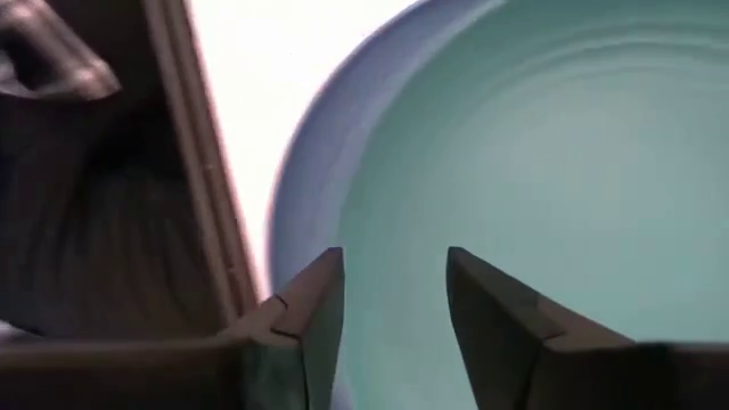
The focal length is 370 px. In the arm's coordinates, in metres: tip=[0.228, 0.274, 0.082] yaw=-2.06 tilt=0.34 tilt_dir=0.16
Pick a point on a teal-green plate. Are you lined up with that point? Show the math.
Teal-green plate: at (547, 148)
Where the gripper would land: (419, 228)
Gap right in the picture ≈ 0.059 m
Gap up in the picture ≈ 0.040 m
Picture right, in the arm's axes = (cos(yaw), sin(yaw)) = (cos(-2.06), sin(-2.06)) = (-0.470, -0.883)
Picture up, in the arm's axes = (-sin(yaw), cos(yaw)) = (0.883, -0.470)
Move = gap right × picture right + gap up × picture up = 0.059 × (-0.470, -0.883) + 0.040 × (0.883, -0.470) = (0.008, -0.071) m
New position = tip + move = (0.228, 0.274) + (0.008, -0.071) = (0.236, 0.203) m
Length of the move = √(0.008² + (-0.071)²) = 0.071 m
Lined up (within 0.02 m)? 0.071 ≥ 0.02, so no
